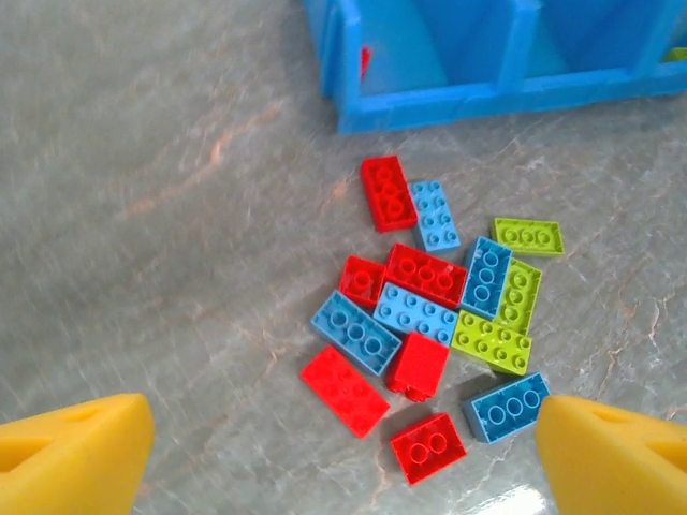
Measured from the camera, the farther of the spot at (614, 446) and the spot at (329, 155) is the spot at (329, 155).
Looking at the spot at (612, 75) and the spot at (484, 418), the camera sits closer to the spot at (484, 418).
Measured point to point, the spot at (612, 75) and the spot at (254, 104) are 345 mm apart.
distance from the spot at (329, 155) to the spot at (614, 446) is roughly 347 mm
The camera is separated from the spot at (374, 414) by 301 mm.
